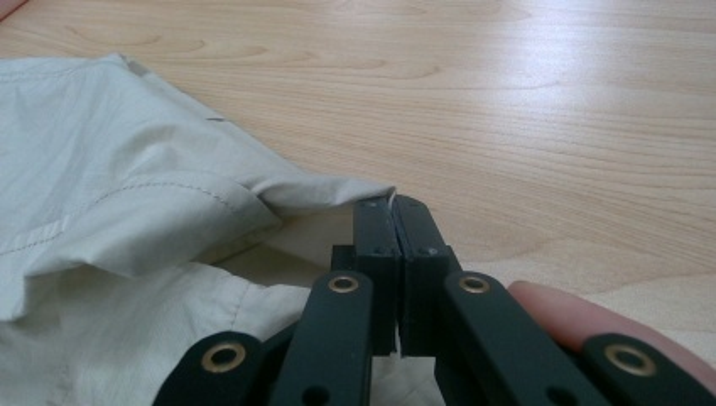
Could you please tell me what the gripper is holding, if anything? The edge of a beige cloth
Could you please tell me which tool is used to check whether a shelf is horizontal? A spirit level
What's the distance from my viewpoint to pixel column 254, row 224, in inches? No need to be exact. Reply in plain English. The z-distance from the camera to pixel column 254, row 224 is 6 inches.
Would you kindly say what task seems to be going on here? The gripper seems to be pinching and handling a piece of fabric, perhaps to move or fold it.
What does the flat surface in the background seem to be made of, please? It seems to be made of light wood, or a material with a wood-grain finish.
